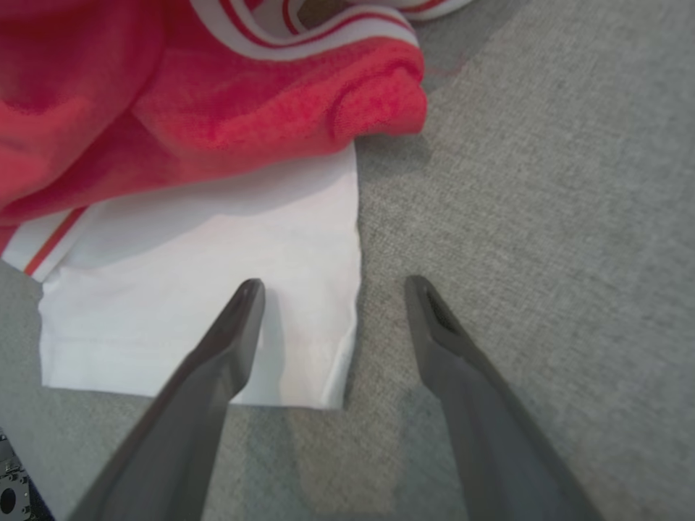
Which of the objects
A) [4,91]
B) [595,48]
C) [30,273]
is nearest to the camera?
[4,91]

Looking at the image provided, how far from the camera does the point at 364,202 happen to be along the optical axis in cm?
10.6

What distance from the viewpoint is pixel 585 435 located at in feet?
0.26

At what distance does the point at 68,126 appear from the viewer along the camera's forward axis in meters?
0.08

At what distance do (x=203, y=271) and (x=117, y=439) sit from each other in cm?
6.4

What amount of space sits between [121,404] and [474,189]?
13.0 centimetres

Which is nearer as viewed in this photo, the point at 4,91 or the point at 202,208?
the point at 4,91

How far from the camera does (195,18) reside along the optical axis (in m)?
0.09

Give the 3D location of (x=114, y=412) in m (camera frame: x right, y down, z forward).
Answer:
(-0.079, 0.052, 0.114)

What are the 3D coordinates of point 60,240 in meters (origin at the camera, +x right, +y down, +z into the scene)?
(-0.109, -0.008, 0.125)

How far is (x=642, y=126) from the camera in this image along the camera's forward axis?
0.09m

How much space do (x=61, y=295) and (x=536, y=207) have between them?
16.3 cm

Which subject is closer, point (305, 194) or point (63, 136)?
point (63, 136)

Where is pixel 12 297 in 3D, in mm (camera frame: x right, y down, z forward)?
(-149, 17, 145)

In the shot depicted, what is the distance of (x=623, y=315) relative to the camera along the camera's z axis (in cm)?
8.2

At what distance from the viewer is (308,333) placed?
9.9 centimetres

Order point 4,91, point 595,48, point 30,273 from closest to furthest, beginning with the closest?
point 4,91, point 595,48, point 30,273

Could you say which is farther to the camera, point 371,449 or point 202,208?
point 202,208

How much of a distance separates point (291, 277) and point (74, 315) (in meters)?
0.09

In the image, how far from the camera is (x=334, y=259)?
0.10 metres

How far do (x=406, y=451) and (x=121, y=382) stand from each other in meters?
0.09

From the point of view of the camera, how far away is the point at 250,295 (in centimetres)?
9.3

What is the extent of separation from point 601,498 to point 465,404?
38 mm
